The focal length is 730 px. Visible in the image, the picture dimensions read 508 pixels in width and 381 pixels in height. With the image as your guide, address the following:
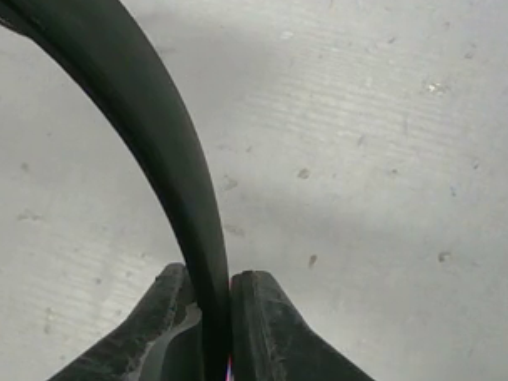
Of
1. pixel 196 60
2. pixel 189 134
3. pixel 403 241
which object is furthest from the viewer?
pixel 196 60

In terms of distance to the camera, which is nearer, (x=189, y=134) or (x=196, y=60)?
(x=189, y=134)

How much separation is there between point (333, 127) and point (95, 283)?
0.148 m

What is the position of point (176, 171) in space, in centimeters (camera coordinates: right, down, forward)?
(-1.2, -0.3, 10.9)

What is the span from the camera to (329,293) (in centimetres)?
35.8

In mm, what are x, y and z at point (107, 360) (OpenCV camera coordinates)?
(-19, 21, 91)

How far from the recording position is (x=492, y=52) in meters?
0.346

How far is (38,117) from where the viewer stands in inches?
15.45

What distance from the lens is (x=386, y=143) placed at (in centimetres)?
35.4

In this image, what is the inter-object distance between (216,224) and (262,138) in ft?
0.824

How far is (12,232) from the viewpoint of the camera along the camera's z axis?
0.394 m

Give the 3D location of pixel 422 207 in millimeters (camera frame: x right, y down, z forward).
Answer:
(80, 8, 350)

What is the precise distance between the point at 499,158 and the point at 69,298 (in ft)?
0.754

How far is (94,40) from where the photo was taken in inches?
3.99

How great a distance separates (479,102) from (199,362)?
0.874 ft

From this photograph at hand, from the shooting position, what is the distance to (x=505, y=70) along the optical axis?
34.4 centimetres

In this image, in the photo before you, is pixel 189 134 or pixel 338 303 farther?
pixel 338 303

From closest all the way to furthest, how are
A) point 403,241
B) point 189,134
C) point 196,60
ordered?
1. point 189,134
2. point 403,241
3. point 196,60

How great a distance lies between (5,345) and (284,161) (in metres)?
0.183

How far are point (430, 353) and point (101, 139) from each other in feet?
0.653

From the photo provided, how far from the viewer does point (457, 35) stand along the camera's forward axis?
349 mm

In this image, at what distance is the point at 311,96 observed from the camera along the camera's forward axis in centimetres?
36.3

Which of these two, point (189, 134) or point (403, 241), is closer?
point (189, 134)
